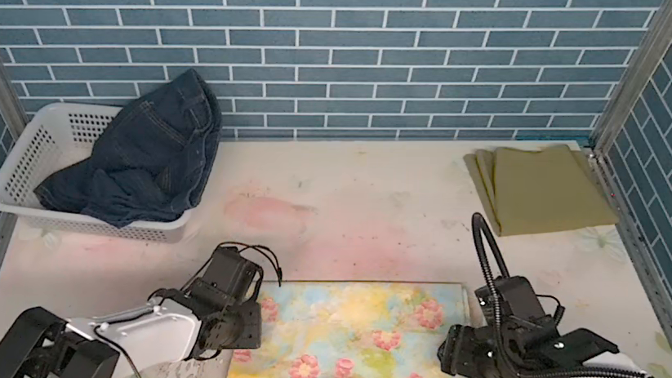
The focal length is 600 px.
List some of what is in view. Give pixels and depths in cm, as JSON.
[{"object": "olive green skirt", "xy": [555, 188], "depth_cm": 114.1}, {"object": "blue denim skirt", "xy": [157, 154], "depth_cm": 116.2}, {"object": "white plastic laundry basket", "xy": [60, 131], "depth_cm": 117.0}]
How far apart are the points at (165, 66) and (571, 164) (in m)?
0.81
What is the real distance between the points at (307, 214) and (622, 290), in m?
0.56
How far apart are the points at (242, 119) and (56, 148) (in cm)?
36.8
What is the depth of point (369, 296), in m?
0.98
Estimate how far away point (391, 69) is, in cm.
114.2
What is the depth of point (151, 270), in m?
1.04
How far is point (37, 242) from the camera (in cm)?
108.9
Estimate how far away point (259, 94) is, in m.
1.20
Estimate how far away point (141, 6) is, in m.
1.04
